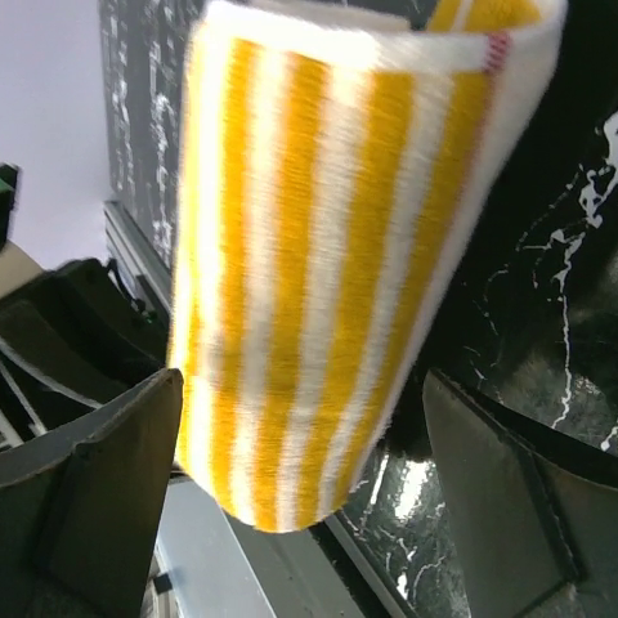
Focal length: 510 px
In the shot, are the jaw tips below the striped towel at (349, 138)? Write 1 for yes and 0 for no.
1.
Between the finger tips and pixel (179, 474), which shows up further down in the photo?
In the photo, pixel (179, 474) appears further down.
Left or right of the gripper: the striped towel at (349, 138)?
I'm going with right.
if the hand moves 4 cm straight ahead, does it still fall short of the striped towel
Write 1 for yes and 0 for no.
0
